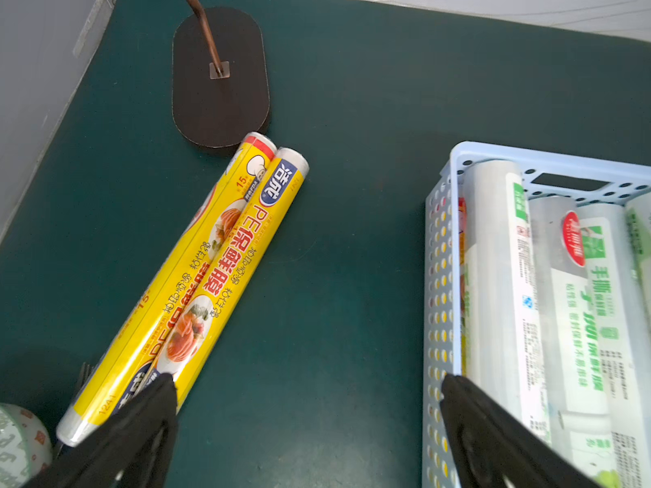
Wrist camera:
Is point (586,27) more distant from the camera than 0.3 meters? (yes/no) yes
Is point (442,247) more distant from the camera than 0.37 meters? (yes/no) no
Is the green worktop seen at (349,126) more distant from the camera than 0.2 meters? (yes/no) yes
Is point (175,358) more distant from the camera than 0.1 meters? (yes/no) yes
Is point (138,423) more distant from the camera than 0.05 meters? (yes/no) yes
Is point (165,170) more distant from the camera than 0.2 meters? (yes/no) yes
